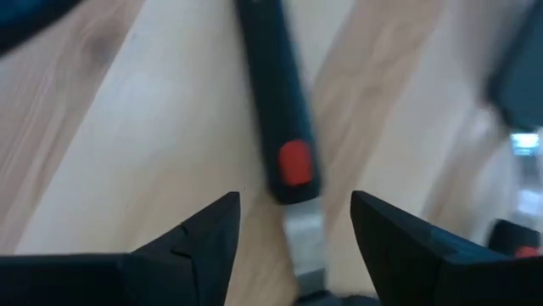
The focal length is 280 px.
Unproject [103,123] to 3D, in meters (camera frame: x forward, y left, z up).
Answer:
(0.125, 0.078, 0.015)

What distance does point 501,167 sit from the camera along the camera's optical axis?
0.171 meters

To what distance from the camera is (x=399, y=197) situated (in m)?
0.158

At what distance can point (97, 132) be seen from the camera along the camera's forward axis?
0.411 feet

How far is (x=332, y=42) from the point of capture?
0.471 feet

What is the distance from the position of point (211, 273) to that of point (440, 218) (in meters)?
0.150

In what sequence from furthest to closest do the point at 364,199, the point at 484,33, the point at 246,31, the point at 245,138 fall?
the point at 484,33 → the point at 245,138 → the point at 246,31 → the point at 364,199

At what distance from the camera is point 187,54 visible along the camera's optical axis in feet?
0.428

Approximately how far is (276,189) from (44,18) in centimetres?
12.5

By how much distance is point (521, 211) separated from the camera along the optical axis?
0.176 m

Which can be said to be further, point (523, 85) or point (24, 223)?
point (523, 85)

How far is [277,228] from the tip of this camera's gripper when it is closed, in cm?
4.1

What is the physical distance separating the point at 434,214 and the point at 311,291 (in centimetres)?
8.6

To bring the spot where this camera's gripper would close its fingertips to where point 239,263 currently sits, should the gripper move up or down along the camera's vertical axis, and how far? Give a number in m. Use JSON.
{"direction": "down", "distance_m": 0.037}

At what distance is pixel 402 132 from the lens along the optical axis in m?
0.155

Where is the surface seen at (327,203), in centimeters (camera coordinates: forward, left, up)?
(15.0, -3.0, -2.6)

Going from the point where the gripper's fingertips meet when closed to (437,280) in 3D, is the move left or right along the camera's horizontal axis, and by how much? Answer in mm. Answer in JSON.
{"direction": "right", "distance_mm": 26}

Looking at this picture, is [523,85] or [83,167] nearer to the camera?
[83,167]

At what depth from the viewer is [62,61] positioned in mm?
120

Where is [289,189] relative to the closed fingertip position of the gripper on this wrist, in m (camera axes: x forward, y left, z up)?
(0.011, 0.003, 0.004)

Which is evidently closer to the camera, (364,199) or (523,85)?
(364,199)

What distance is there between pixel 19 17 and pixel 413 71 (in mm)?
192

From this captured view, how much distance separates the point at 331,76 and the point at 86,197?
0.134 m

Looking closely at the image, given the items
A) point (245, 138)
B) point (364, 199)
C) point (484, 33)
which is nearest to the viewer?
point (364, 199)

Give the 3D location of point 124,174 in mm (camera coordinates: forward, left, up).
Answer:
(129, 70, -9)

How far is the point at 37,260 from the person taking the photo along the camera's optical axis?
0.036 m

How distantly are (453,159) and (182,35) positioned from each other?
0.165 meters
